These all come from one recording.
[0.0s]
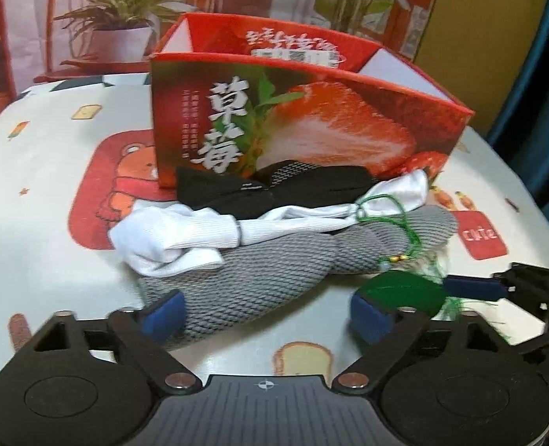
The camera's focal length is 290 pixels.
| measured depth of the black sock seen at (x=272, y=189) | 24.2 centimeters |
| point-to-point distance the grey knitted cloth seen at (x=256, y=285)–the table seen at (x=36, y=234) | 19.9 centimeters |
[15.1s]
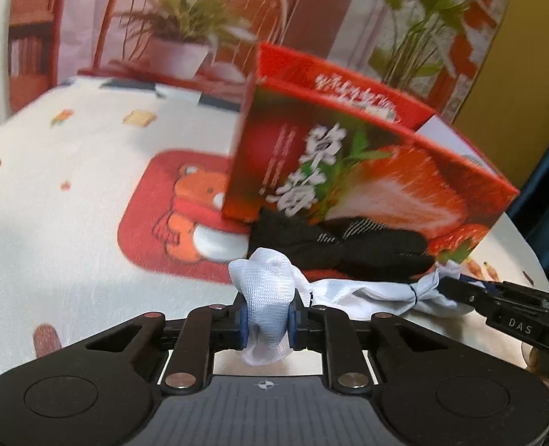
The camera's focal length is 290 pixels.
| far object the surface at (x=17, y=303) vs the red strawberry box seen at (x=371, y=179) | The red strawberry box seen at (x=371, y=179) |
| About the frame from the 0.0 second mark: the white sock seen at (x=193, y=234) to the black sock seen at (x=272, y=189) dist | 8.5 centimeters |
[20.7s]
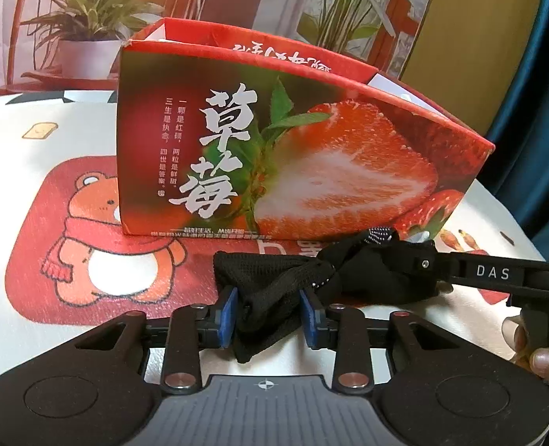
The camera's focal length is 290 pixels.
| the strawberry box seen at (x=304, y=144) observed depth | 16.9 centimeters |
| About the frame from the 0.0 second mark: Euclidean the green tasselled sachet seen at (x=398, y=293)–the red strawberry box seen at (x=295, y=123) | 14.9 centimeters |
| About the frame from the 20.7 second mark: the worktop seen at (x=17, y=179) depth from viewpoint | 18.7 centimeters |
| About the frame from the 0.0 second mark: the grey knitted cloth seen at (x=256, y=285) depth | 17.9 centimeters |
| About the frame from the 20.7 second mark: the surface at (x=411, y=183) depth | 21.4 centimeters |
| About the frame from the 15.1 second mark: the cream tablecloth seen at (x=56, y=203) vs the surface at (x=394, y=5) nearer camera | The cream tablecloth seen at (x=56, y=203) |
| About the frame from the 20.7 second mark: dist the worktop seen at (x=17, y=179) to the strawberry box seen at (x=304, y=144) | 24.9 centimeters |
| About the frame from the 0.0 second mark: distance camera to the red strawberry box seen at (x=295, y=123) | 22.8 centimeters |
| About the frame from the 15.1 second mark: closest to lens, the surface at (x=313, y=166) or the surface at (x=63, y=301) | The surface at (x=63, y=301) |
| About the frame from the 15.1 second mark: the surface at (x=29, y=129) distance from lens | 27.4 centimeters |
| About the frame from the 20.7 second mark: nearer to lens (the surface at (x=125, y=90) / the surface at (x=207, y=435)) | The surface at (x=207, y=435) |
